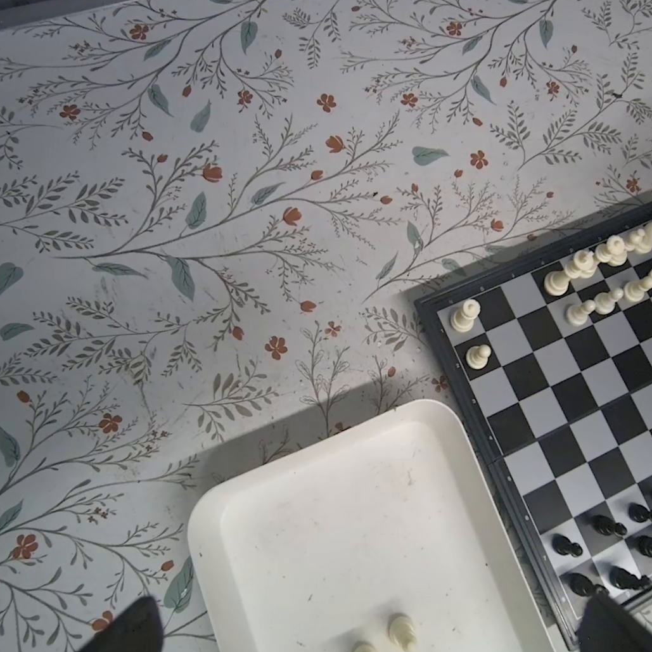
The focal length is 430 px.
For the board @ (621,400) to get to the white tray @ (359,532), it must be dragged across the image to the left.
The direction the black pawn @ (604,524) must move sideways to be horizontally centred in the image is left.
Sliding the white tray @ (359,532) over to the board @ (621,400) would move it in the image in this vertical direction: up.
